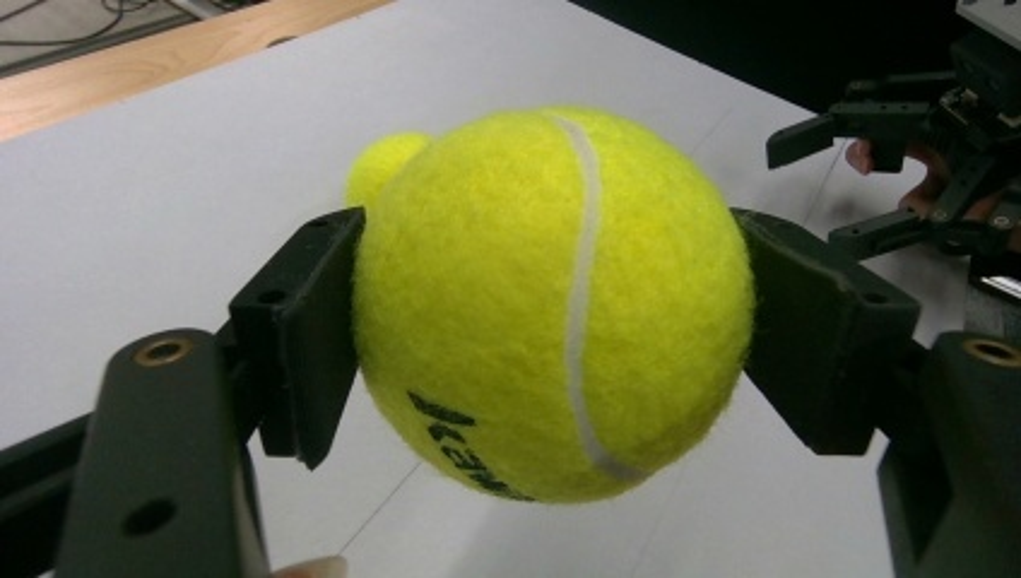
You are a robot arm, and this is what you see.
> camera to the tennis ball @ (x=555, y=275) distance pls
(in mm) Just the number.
58
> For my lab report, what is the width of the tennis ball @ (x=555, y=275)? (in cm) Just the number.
5
